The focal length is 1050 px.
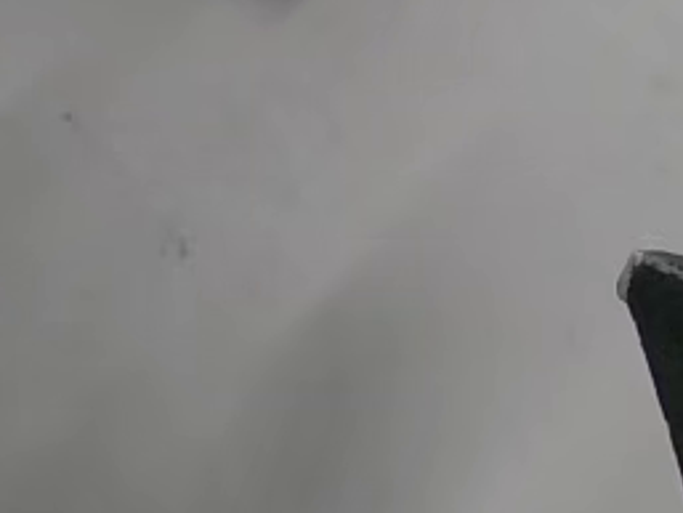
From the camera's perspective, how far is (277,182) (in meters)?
0.155

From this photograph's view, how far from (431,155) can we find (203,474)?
59mm

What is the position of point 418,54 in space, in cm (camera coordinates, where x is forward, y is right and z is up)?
(16.6, 1.2, 3.2)

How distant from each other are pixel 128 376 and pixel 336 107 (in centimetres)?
5.2

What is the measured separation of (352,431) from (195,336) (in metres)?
0.026

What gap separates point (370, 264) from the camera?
0.513ft

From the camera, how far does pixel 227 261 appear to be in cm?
15.0

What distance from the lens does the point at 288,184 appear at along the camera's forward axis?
155 millimetres

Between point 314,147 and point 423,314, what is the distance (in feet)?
0.097

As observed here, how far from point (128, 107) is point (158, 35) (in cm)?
1.3

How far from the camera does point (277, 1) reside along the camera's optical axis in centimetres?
16.1

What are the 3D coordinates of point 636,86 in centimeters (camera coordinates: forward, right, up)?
(17.6, 4.8, 2.8)

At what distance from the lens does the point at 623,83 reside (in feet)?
0.575

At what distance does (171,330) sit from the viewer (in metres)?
0.146

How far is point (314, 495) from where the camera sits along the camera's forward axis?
14.7 cm

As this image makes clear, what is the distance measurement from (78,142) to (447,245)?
2.25 inches

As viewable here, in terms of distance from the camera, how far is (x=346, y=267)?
155 millimetres

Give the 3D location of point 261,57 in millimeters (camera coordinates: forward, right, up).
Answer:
(158, -12, 31)
